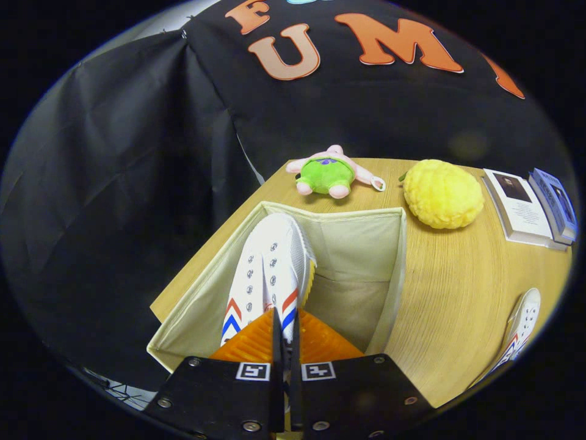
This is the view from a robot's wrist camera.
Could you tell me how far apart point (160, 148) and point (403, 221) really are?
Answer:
94.4 cm
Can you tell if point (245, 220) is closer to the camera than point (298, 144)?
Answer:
Yes
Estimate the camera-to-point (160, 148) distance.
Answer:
69.8 cm
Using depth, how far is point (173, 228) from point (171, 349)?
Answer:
81.9 cm
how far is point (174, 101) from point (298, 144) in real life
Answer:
67.1 cm
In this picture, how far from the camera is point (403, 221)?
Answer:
18.7 cm
